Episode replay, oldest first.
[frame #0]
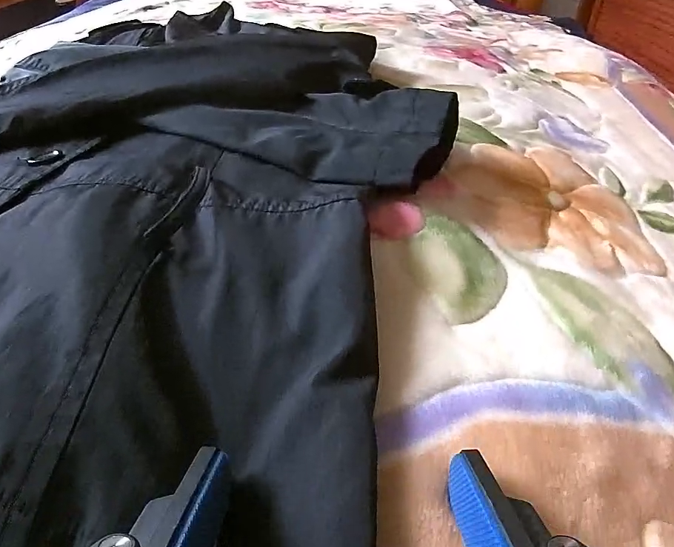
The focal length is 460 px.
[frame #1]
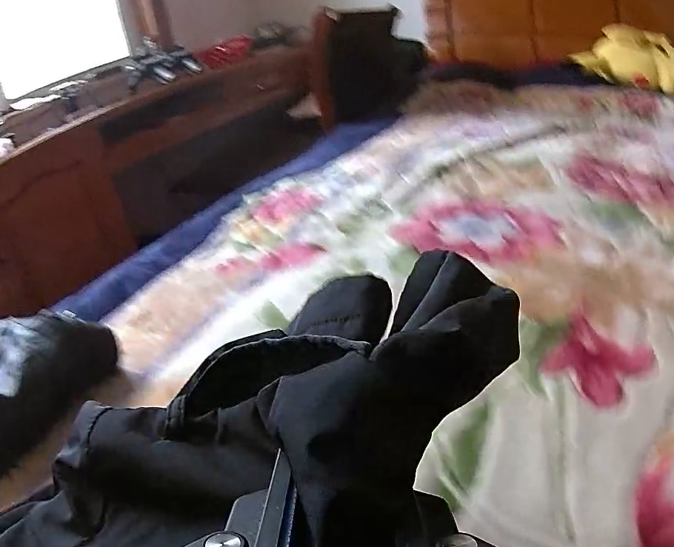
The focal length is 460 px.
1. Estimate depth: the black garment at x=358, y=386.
Approximately 9.2 centimetres.
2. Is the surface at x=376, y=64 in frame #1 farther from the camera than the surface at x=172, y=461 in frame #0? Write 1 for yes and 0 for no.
1
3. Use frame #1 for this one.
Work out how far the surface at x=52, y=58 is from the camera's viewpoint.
Approximately 143.2 centimetres.
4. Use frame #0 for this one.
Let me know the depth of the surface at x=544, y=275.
Approximately 20.9 centimetres.
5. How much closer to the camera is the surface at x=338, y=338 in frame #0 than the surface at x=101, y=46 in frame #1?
143.3 centimetres.
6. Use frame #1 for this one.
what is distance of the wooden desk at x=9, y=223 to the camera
Approximately 97.8 centimetres.
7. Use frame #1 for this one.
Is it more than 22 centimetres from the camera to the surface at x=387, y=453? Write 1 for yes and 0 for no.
0
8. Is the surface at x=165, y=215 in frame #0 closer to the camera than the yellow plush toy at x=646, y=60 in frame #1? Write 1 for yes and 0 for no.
1
